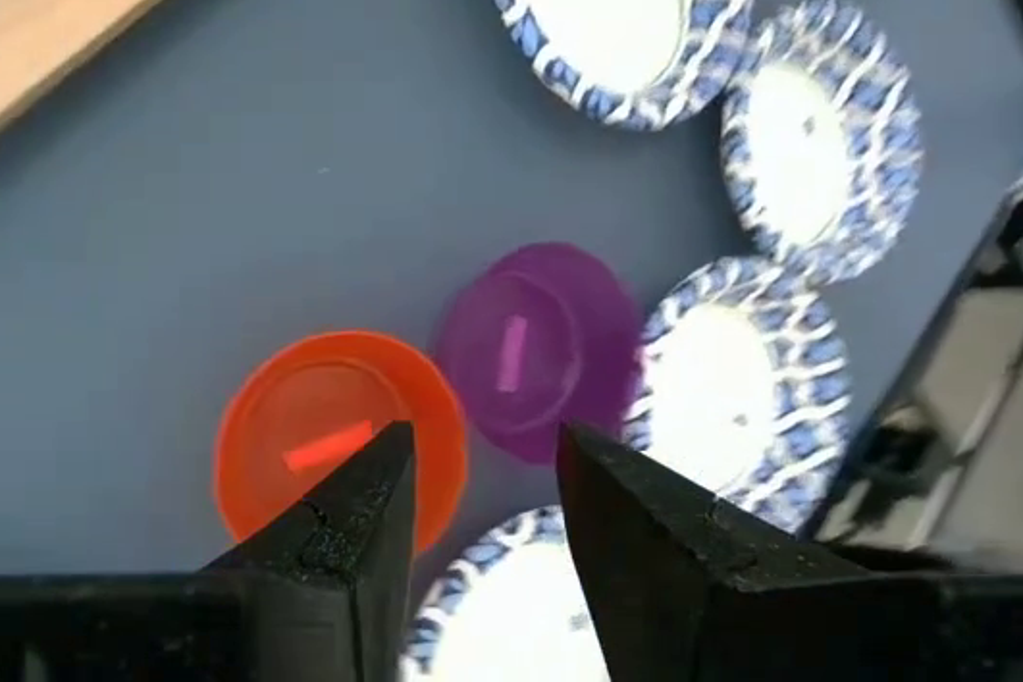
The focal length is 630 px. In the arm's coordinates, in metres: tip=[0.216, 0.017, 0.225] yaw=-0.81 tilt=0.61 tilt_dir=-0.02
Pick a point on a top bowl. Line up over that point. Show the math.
Top bowl: at (632, 49)
Going straight down, the gripper lands at: (257, 410)
Error right in the image ≈ 0.224 m
Error up in the image ≈ 0.225 m
Image right, in the arm's axes = (cos(yaw), sin(yaw)) = (cos(-0.81), sin(-0.81)) = (0.689, -0.724)
Image up, in the arm's axes = (-sin(yaw), cos(yaw)) = (0.724, 0.689)
Move = error right × image right + error up × image up = 0.224 × (0.689, -0.724) + 0.225 × (0.724, 0.689) = (0.317, -0.007) m
New position = tip + move = (0.216, 0.017) + (0.317, -0.007) = (0.533, 0.010) m
Length of the move = √(0.317² + (-0.007)²) = 0.317 m
Lined up already (within 0.02 m)? 0.317 ≥ 0.02, so no
